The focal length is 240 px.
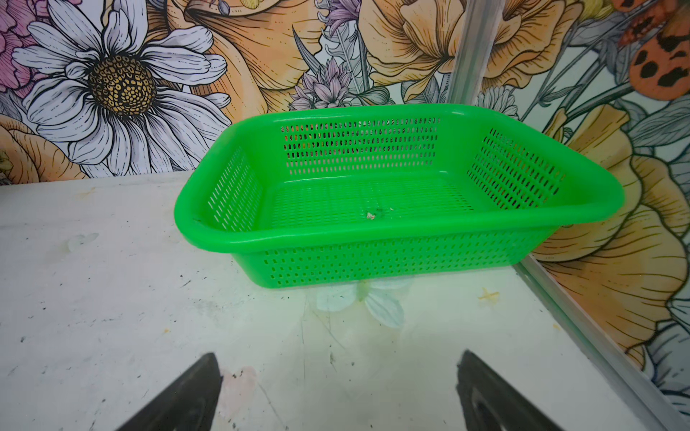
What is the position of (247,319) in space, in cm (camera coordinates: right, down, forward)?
(-8.5, 8.0, 22.5)

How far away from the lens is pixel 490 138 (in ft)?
1.079

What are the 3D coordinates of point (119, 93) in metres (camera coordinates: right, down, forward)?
(-0.355, -0.206, 0.393)

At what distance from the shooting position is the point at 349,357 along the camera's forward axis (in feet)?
0.651

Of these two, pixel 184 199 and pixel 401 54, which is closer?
pixel 184 199

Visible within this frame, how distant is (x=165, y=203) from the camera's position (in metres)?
0.369

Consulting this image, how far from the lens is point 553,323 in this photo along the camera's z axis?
0.216 metres

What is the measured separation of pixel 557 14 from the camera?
279 millimetres

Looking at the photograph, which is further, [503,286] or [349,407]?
[503,286]

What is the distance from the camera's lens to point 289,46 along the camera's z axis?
0.382 meters

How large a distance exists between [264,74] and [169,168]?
258 mm

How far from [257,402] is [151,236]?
25.4cm

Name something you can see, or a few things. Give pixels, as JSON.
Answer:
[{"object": "green basket", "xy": [373, 239]}]

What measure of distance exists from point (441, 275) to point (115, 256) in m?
0.379

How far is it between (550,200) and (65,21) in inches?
25.55

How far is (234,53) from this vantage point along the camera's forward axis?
0.379 meters

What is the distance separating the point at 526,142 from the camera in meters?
0.275

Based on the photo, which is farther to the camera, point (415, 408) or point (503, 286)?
point (503, 286)
